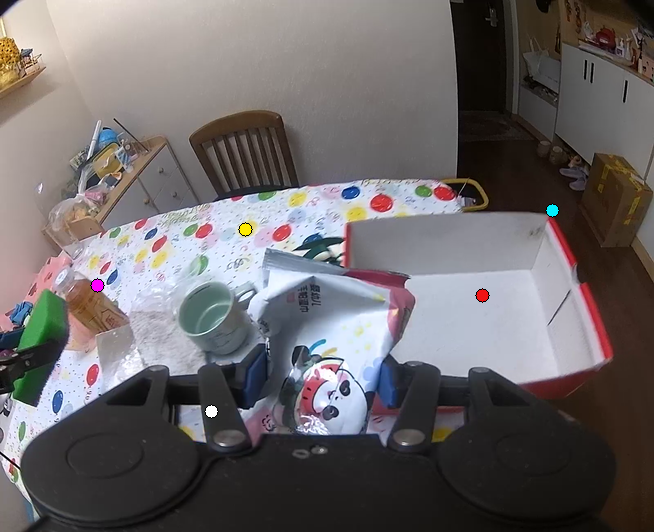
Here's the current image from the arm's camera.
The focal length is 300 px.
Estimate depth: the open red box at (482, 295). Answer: Around 381 millimeters.
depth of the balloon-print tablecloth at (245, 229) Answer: Around 587 millimeters.
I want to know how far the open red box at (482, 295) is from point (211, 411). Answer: Around 403 millimeters.
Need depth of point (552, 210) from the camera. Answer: Around 1415 millimeters.
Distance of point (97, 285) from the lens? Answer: Around 608 millimeters.
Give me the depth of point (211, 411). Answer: Around 67 millimeters.
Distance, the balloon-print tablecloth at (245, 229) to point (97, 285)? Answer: Around 421 millimeters.
